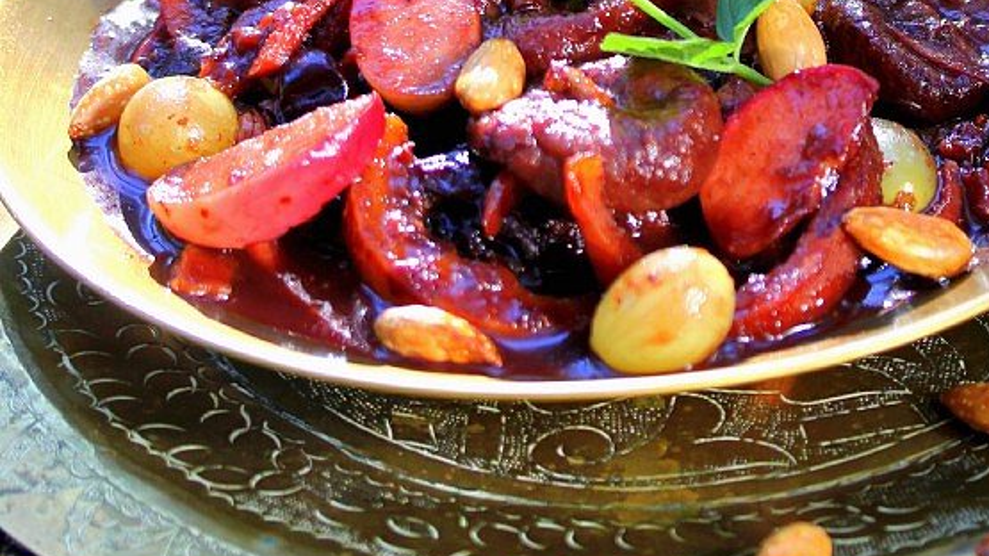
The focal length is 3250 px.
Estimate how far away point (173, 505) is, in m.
0.530
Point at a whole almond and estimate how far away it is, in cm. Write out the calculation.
Pixel: (911, 243)
Edges: (843, 220), (972, 257)
Span in the image = sqrt((972 - 843)**2 + (257 - 220)**2) = 134 px
Physical span ~ 2.2 cm
Depth = focal length * physical span / span in the image = 3250 * 2.2 / 134 = 53.4 cm
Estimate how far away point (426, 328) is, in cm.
51.7
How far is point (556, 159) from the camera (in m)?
0.530
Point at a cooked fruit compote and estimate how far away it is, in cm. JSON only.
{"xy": [571, 102], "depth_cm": 54.1}
